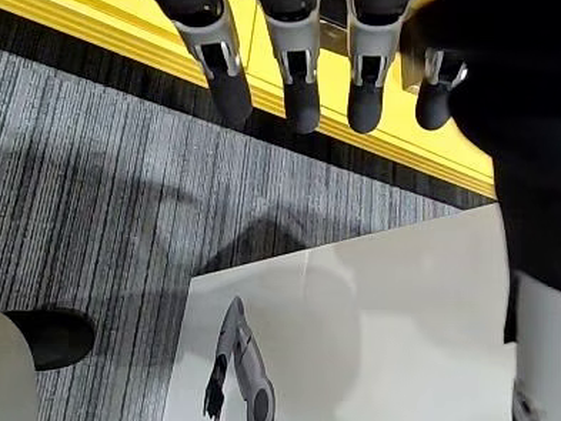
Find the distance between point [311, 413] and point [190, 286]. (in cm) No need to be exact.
approx. 36cm
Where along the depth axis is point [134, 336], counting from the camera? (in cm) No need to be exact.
approx. 58cm
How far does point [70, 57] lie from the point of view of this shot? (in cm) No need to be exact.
approx. 64cm
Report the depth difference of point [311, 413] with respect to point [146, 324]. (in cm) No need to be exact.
approx. -30cm
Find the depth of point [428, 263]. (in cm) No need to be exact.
approx. 23cm
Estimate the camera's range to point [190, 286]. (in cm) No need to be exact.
approx. 62cm
